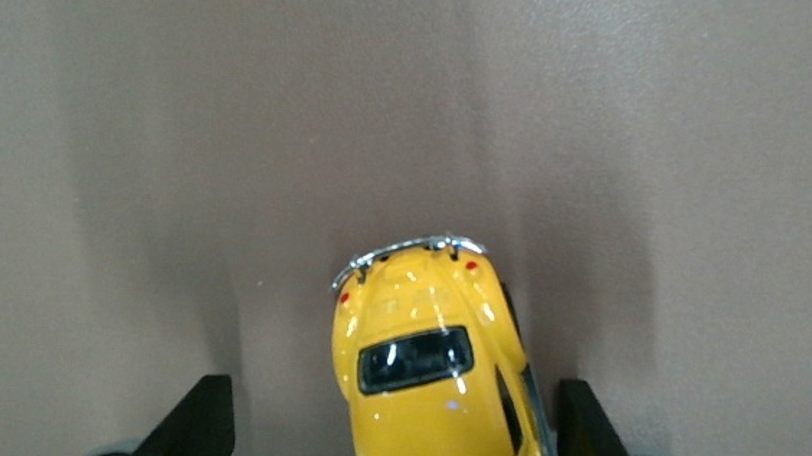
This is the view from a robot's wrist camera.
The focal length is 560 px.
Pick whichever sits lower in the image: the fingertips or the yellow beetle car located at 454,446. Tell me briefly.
In the image, the yellow beetle car located at 454,446 appears lower than the fingertips.

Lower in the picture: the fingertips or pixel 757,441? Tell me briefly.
Pixel 757,441 is lower in the picture.

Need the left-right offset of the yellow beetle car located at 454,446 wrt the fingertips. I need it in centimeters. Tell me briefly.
Taken left-right from the claw, the yellow beetle car located at 454,446 is located 1.4cm right.

